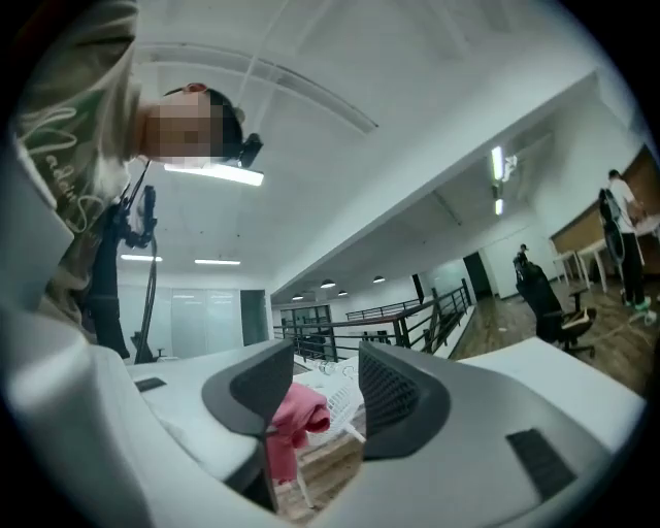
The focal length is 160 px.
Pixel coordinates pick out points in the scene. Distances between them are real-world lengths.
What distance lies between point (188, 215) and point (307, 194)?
2.87 m

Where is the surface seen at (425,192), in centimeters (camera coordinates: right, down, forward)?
(100.7, -72.1, 138.5)

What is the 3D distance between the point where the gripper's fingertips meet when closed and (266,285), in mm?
5593

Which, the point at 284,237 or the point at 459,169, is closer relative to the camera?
the point at 459,169

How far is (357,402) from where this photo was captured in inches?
20.24

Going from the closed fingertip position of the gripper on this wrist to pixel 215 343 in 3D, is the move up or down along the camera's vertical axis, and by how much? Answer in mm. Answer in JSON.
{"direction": "down", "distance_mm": 2385}

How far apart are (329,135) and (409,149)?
47.40 inches

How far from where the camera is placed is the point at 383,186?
170.4 centimetres

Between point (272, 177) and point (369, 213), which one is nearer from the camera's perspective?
point (369, 213)

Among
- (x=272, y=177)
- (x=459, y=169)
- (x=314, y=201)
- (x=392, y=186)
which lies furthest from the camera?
(x=314, y=201)

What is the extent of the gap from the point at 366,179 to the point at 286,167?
140.4 cm

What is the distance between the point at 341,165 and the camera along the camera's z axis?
2303 millimetres

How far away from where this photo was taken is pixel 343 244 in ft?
7.70

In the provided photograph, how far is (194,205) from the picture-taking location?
8.638ft

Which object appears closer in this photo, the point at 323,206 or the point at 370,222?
the point at 370,222

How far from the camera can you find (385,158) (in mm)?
1666

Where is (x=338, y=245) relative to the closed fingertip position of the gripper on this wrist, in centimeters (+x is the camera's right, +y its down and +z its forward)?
(16.2, -29.1, 226.8)

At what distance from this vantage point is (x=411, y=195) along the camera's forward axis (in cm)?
143.0

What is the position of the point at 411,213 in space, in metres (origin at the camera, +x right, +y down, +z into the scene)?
(2.343, -1.336, 3.961)

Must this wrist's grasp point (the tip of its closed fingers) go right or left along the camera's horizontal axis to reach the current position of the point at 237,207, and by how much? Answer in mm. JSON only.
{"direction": "left", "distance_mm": 2003}

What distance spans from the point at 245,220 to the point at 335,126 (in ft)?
9.36

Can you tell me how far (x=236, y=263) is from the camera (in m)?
3.84

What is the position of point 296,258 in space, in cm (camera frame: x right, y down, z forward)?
(-77.0, -7.3, 365.8)

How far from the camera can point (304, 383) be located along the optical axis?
778 mm

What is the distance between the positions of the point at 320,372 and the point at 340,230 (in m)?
1.89

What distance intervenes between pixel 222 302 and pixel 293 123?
4.95 m

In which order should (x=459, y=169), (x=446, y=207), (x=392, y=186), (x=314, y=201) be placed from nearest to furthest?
(x=459, y=169) < (x=392, y=186) < (x=314, y=201) < (x=446, y=207)
